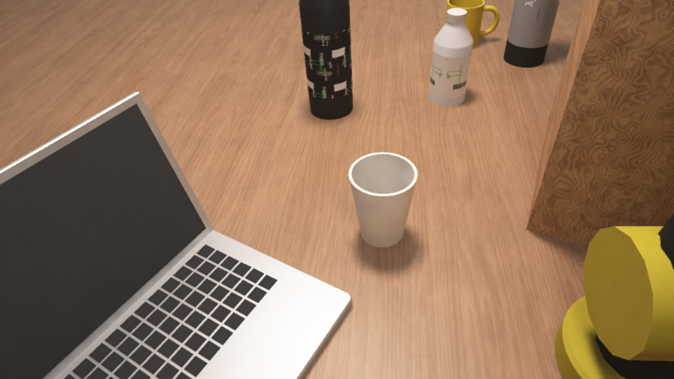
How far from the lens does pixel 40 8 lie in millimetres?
1283

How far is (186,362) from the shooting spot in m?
0.448

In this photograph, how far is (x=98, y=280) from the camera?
467 mm

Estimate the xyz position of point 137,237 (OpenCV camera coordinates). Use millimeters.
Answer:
(-217, 52, 497)

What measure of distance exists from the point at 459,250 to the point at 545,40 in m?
0.519

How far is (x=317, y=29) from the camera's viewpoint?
677 mm

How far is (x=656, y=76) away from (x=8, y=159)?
883mm

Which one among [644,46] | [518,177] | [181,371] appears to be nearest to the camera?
[644,46]

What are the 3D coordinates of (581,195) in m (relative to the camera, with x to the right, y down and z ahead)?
(0.270, 0.006, 0.504)

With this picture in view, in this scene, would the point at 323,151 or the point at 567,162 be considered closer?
the point at 567,162

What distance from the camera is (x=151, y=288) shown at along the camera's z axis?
1.697 ft

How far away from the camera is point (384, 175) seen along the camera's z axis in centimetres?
56.0

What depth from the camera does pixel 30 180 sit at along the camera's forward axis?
1.333 feet

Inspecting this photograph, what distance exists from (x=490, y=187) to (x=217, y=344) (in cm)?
40.6

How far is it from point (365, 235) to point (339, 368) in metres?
0.165

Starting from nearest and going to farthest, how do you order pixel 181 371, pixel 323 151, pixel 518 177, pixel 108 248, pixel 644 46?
pixel 644 46 → pixel 181 371 → pixel 108 248 → pixel 518 177 → pixel 323 151

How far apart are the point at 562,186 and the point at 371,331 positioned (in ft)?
0.867

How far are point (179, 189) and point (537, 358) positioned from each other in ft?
1.386

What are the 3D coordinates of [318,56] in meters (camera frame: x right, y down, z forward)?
(-0.028, -0.205, 0.705)

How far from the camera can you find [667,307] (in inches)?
12.03

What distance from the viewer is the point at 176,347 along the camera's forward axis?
0.459 metres

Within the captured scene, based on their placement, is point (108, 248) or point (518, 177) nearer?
point (108, 248)
